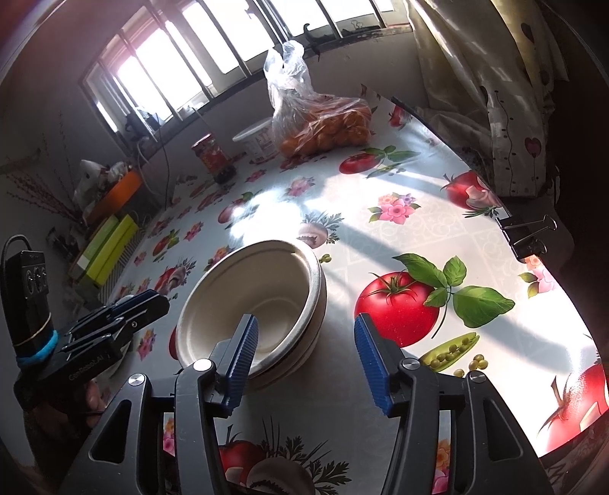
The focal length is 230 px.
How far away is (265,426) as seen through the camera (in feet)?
0.496

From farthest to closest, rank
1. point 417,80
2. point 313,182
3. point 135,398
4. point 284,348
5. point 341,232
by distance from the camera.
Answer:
point 417,80 > point 313,182 > point 341,232 > point 284,348 > point 135,398

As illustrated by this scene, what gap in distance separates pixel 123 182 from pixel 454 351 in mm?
977

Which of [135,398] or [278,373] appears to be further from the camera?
[278,373]

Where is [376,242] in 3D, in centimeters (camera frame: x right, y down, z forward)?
(7.2, -1.6, 22.5)

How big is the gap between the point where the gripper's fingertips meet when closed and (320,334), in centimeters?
6.7

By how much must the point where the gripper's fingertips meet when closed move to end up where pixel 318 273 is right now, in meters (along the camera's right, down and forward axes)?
(0.008, -0.027, 0.025)

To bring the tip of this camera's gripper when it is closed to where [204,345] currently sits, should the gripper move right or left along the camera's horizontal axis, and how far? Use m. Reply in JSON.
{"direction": "left", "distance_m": 0.086}

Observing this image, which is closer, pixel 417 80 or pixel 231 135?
pixel 417 80

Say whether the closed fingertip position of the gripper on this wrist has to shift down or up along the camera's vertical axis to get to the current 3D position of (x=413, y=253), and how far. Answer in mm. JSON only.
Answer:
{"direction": "up", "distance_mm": 41}

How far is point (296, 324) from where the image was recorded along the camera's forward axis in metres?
0.132

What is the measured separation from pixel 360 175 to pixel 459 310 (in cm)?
23.7

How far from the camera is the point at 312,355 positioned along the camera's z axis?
7.04 inches

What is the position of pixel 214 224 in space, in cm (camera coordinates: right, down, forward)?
(-17.5, -6.8, 43.2)

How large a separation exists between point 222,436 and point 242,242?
0.260 meters

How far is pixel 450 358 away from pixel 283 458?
0.140 meters

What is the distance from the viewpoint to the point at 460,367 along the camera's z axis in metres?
0.120

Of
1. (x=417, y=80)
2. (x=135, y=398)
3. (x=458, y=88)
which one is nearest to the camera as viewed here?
(x=135, y=398)

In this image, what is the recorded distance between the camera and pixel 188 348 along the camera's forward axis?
6.53 inches

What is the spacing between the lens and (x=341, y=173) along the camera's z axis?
0.343 metres

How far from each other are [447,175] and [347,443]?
0.297 metres

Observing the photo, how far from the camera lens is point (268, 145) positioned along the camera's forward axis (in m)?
0.524

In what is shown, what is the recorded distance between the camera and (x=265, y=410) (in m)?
0.161

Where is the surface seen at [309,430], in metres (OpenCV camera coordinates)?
(0.004, 0.124, 0.137)

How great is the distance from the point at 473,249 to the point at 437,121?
50.6cm

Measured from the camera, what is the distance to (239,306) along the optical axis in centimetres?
21.4
